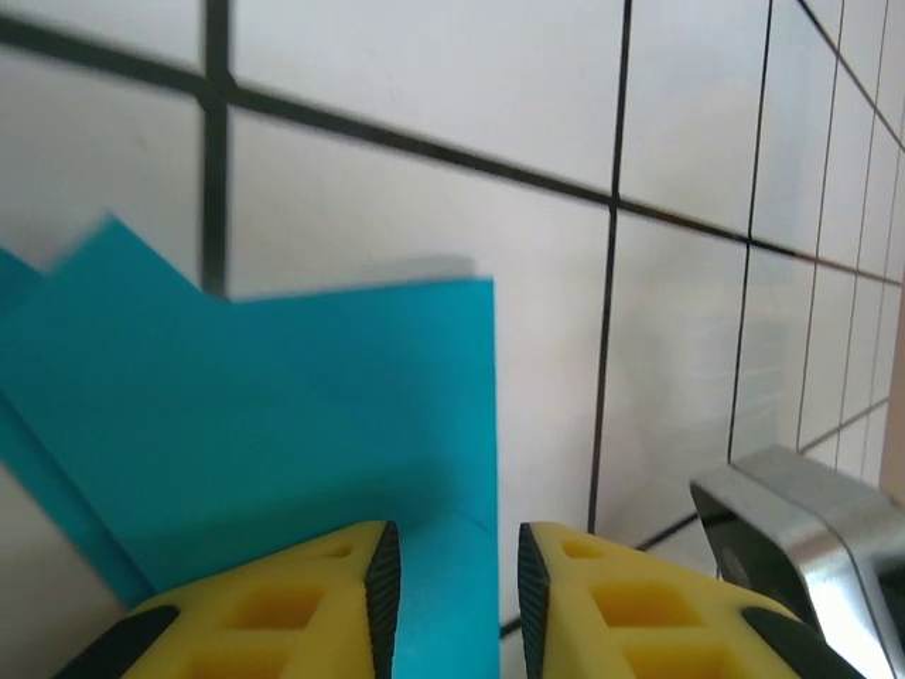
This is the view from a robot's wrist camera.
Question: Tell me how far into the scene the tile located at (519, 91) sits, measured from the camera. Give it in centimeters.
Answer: About 11.2cm.

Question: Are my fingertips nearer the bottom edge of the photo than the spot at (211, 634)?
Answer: No.

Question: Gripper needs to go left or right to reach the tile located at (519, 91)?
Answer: Right.

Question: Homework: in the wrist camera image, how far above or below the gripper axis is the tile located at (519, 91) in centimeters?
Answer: Up by 6.8cm.

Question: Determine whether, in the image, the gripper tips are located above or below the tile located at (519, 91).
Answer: Below.

